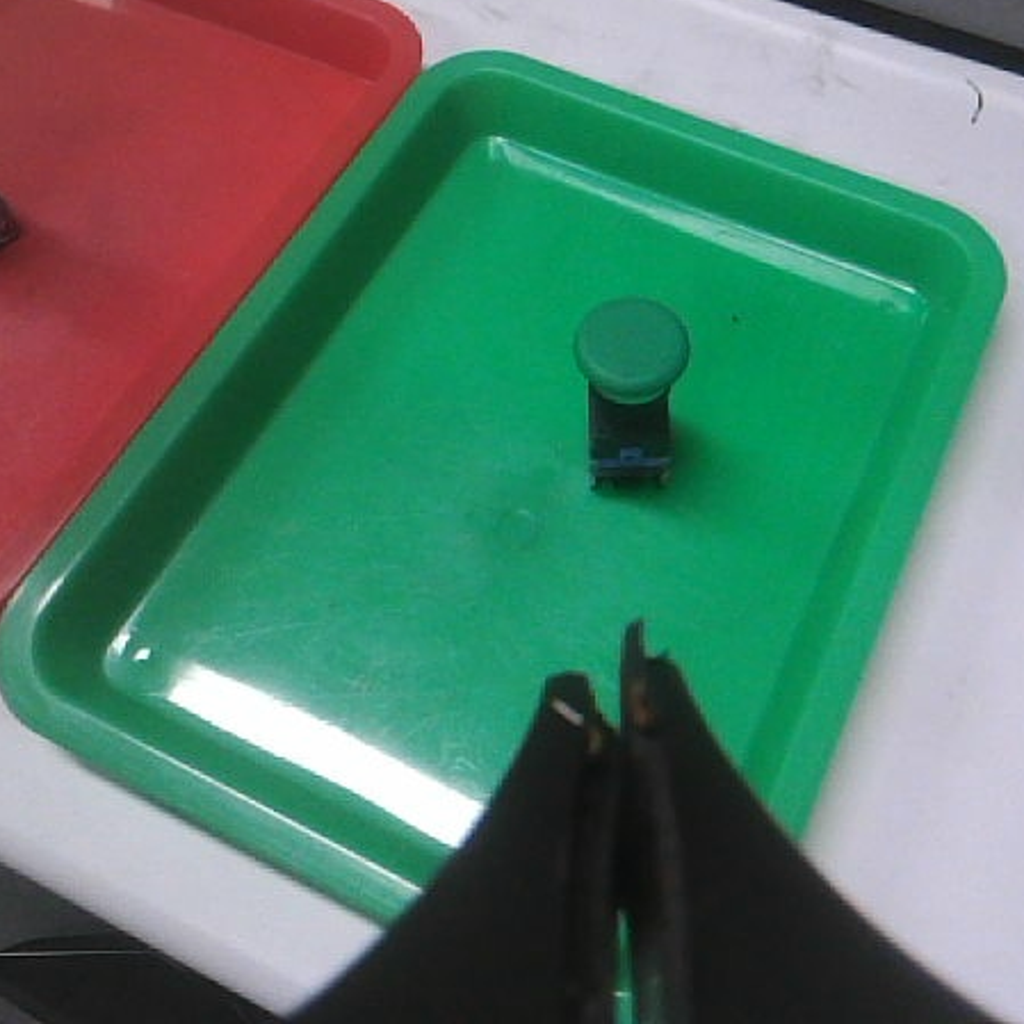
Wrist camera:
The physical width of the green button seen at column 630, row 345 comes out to 1.5 inches.
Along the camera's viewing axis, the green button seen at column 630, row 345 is 14.4 inches out.
